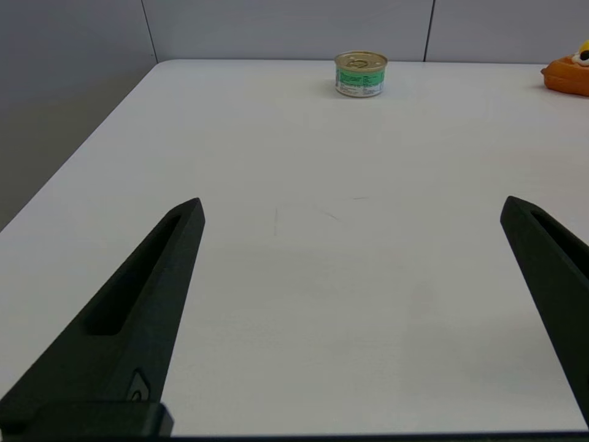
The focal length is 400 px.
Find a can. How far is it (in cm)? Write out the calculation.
Position in the image: (359, 63)
Edge pixels: (335, 74), (384, 74)
Size in the image = 384 - 335 = 49 px
Real size ≈ 5.9 cm
Distance = focal length × real size / size in the image = 400 × 5.9 / 49 = 48.2 cm
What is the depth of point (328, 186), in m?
0.343
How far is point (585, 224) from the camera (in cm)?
30.9
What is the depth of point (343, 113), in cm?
45.4
